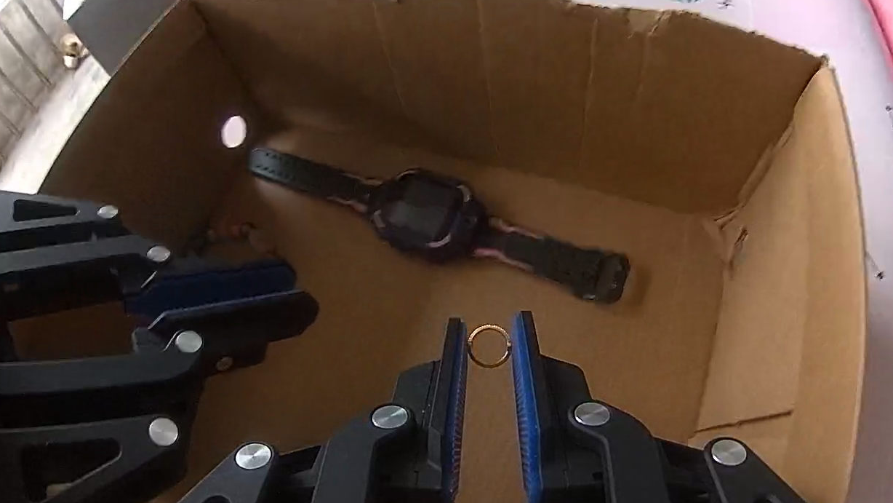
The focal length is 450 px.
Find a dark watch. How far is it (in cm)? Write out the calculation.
Position in the image: (431, 215)
Opposite edges: (424, 257), (452, 178)
Apparent span = √((452 − 424)² + (257 − 178)²) = 84 px
True span ≈ 4.0 cm
Depth = focal length × true span ÷ apparent span = 450 × 4.0 ÷ 84 = 21.4 cm
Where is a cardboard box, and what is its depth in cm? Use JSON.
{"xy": [686, 143], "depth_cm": 16.6}
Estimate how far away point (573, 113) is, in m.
0.177
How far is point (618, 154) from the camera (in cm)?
18.9
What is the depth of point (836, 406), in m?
0.069
